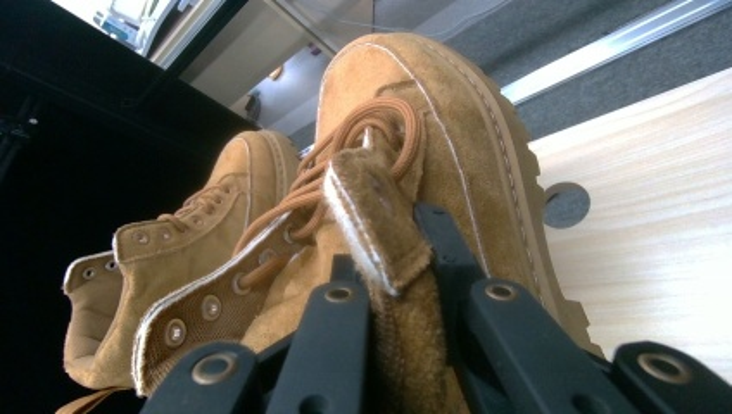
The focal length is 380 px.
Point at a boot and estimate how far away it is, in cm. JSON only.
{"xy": [173, 247], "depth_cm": 26.2}
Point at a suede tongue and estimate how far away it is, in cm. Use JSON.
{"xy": [387, 233], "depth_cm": 8.4}
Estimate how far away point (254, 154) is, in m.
0.371
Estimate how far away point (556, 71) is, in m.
1.141
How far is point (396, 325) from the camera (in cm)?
7.5
